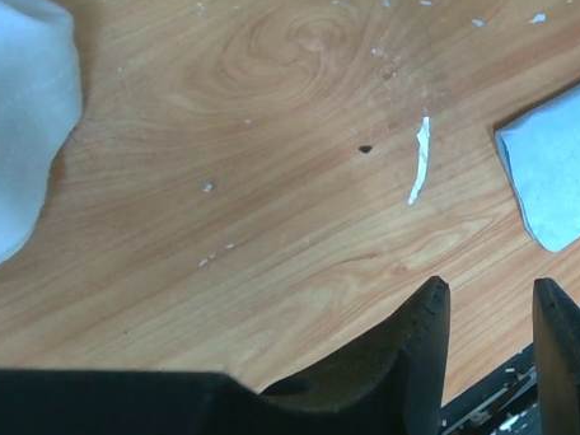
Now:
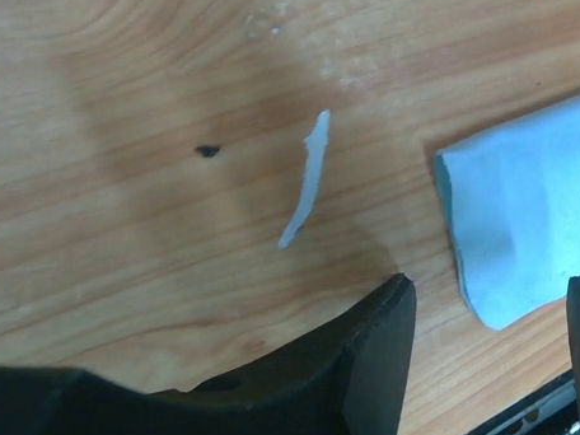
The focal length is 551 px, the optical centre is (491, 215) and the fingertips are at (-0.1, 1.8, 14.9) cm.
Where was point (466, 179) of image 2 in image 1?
[517, 148]
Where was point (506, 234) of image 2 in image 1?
[551, 183]
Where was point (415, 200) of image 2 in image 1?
[487, 165]
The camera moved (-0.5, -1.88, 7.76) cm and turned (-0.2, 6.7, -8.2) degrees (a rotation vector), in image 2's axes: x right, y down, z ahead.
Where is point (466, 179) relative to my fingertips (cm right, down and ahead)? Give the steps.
In image 1: (517, 148)
Lens distortion: small
Without the rotation = (517, 148) rotated by (0.2, -6.7, 8.2) degrees = (462, 146)
Disparity in y = 146 - 179 = -33 px
Pixels from centre = 146 - 215 = -69 px
Depth = (focal length * move down - pixels from centre * move ahead) / disparity = (551 * (-1.88) - (-69) * 7.76) / (-33) = (-1035.88 - (-535.44)) / (-33) = -500.44 / (-33) = 15.2 cm
Right of the camera = (x - centre x) * depth / focal length = (466 - 491) * 15.2 / 551 = -0.7 cm
Down from the camera = (y - centre y) * depth / focal length = (179 - 215) * 15.2 / 551 = -1.0 cm
Offset = (right, down, depth) - fingertips = (-0.7, -1.0, 15.2) - (-0.1, 1.8, 14.9) = (-0.6, -2.8, 0.3) cm
Between the fingers? no
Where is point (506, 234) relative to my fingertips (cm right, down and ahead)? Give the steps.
In image 1: (551, 183)
Lens distortion: small
Without the rotation = (551, 183) rotated by (0.2, -6.7, 8.2) degrees = (491, 186)
Disparity in y = 186 - 234 = -48 px
Pixels from centre = 186 - 215 = -29 px
Depth = (focal length * move down - pixels from centre * move ahead) / disparity = (551 * (-1.88) - (-29) * 7.76) / (-48) = (-1035.88 - (-225.04)) / (-48) = -810.84 / (-48) = 16.9 cm
Right of the camera = (x - centre x) * depth / focal length = (506 - 491) * 16.9 / 551 = 0.5 cm
Down from the camera = (y - centre y) * depth / focal length = (234 - 215) * 16.9 / 551 = 0.6 cm
Offset = (right, down, depth) - fingertips = (0.5, 0.6, 16.9) - (-0.1, 1.8, 14.9) = (0.6, -1.2, 2.0) cm
Between the fingers? no
